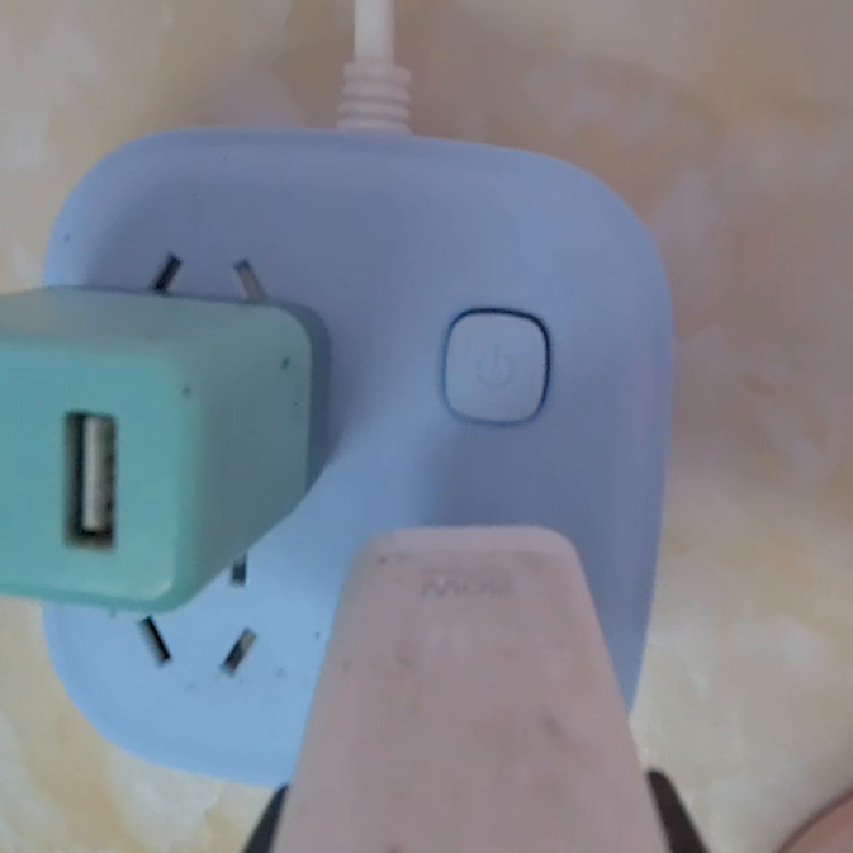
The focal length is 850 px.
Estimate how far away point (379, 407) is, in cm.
12.5
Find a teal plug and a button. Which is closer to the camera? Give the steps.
Teal plug: pixel (70, 436), depth ≈ 8.4 cm
Button: pixel (492, 341), depth ≈ 12.2 cm
Depths: 8.4 < 12.2
Closer to the camera: teal plug
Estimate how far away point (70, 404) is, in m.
0.083
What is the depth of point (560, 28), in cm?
14.7
